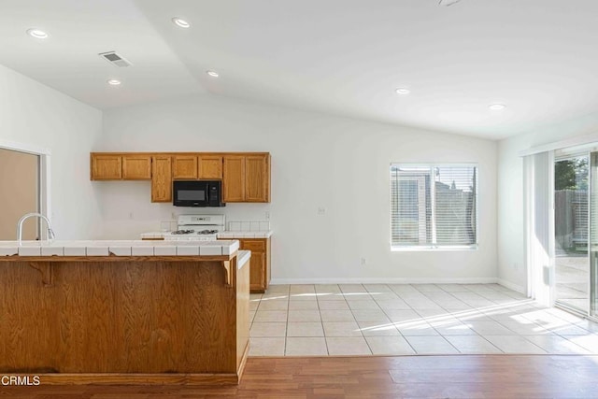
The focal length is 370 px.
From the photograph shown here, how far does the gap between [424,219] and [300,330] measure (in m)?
3.20

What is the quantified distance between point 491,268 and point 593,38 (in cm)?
425

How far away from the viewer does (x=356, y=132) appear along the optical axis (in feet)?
19.7

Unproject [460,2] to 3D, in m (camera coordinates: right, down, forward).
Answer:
(1.01, -1.24, 2.32)

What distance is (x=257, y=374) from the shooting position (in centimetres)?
284

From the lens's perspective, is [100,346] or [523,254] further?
[523,254]

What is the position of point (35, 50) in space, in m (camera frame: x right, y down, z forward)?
(-2.61, -1.48, 3.67)

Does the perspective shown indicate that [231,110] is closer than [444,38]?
No

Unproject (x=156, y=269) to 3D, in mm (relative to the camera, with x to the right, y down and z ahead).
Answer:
(-1023, 503, 2654)

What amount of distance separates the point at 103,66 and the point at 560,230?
5904 millimetres

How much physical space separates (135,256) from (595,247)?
4702mm

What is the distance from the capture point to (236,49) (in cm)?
374

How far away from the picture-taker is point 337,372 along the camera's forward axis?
113 inches

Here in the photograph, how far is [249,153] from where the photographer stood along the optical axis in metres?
5.59

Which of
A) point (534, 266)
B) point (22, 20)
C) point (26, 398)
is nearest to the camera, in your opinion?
point (26, 398)

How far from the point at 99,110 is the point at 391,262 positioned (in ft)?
17.2

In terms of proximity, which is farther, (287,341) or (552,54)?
(287,341)

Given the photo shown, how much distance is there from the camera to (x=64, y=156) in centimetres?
504

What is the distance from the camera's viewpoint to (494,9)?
2.36 m

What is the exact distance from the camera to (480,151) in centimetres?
599

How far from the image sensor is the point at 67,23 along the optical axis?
3227 mm

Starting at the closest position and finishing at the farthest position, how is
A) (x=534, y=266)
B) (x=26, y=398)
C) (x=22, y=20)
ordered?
(x=26, y=398) → (x=22, y=20) → (x=534, y=266)

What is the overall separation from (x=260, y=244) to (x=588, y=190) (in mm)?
4109
